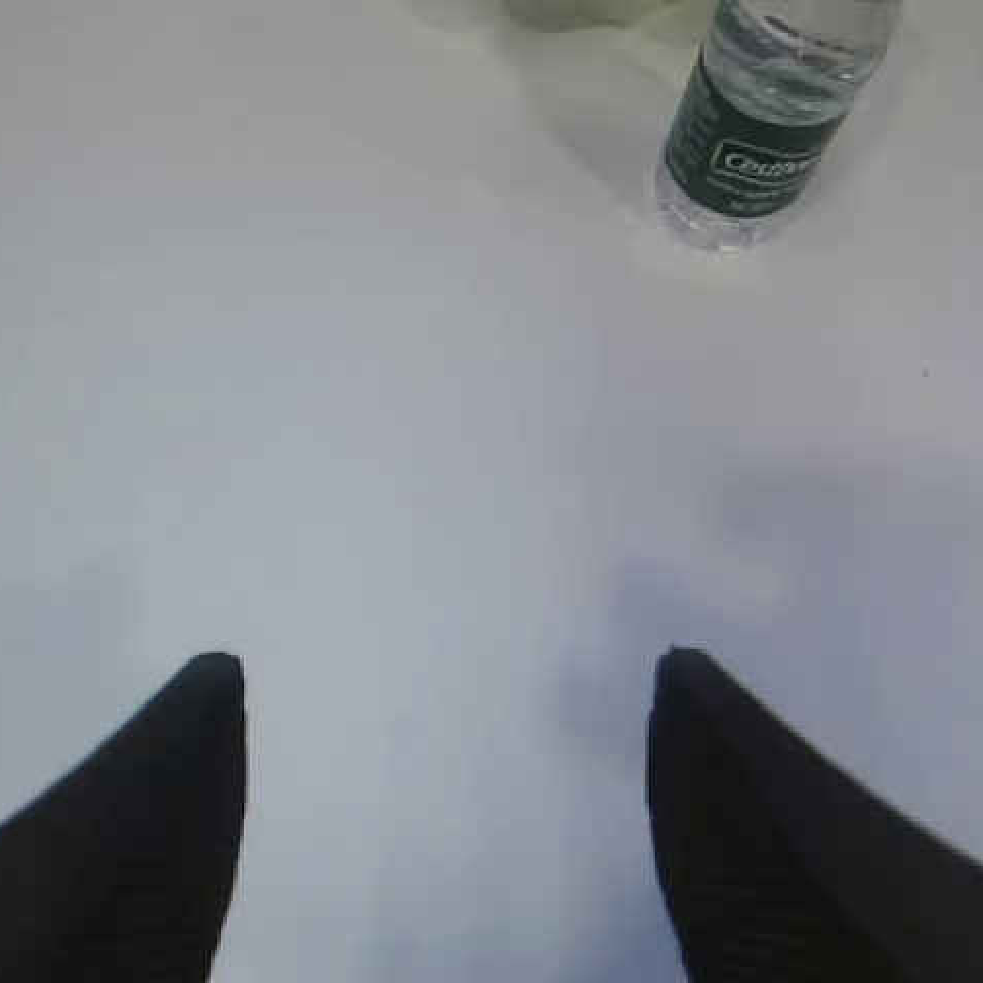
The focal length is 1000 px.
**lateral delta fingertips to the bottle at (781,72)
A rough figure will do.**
Right 11 cm

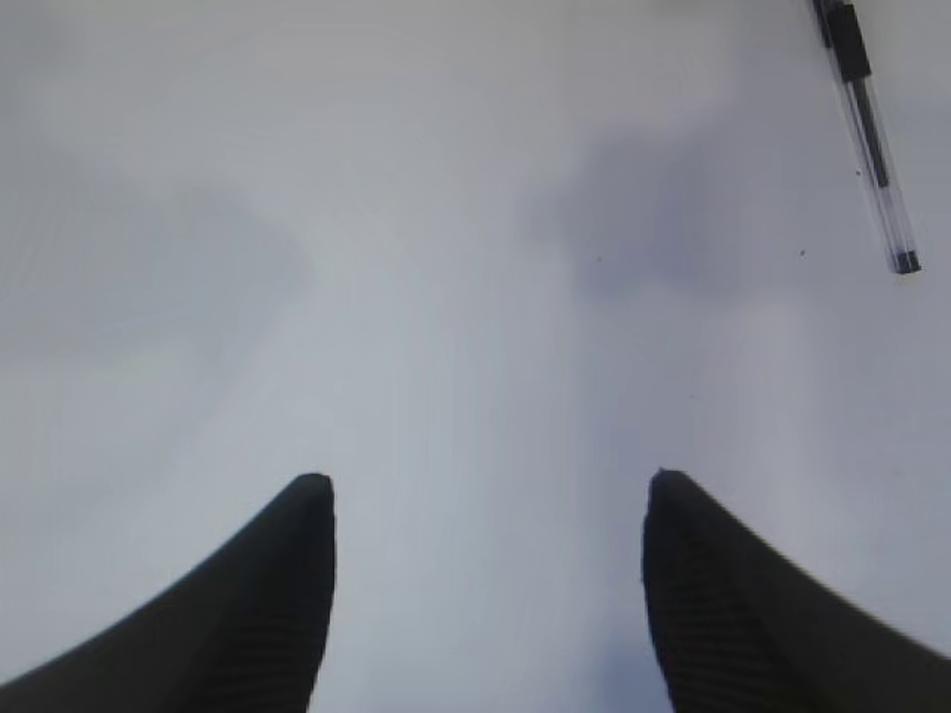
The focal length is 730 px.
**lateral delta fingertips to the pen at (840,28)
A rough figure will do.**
Right 15 cm

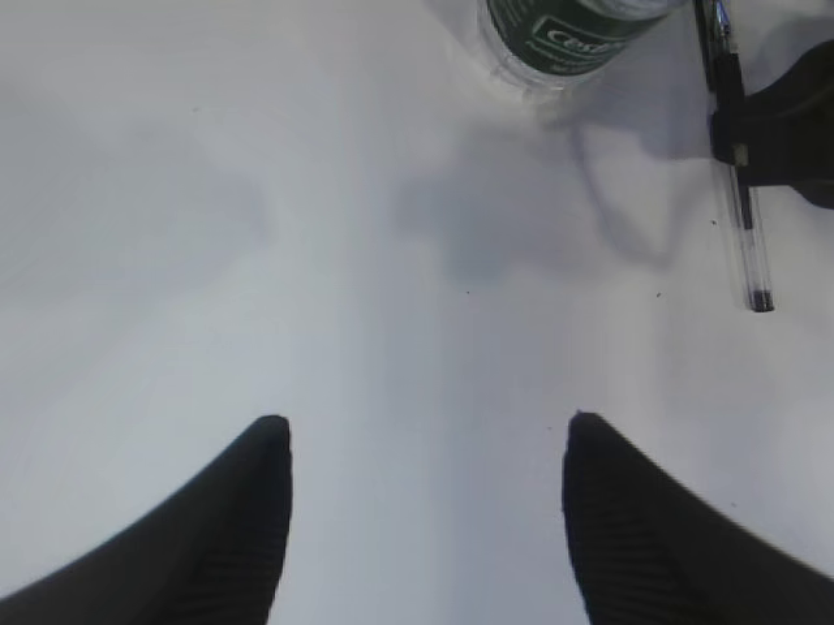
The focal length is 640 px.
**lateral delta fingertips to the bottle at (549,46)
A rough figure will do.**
Right 4 cm

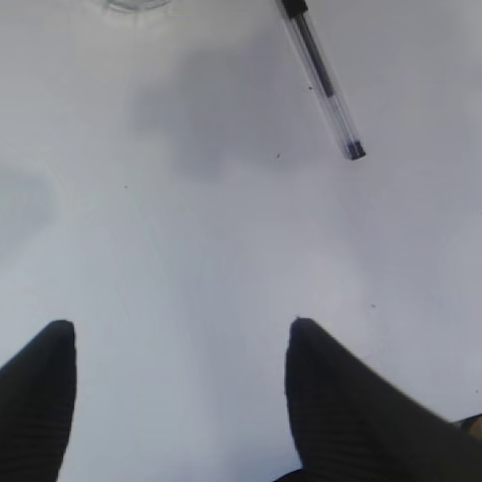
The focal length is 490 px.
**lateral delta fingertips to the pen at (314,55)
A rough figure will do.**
Right 7 cm

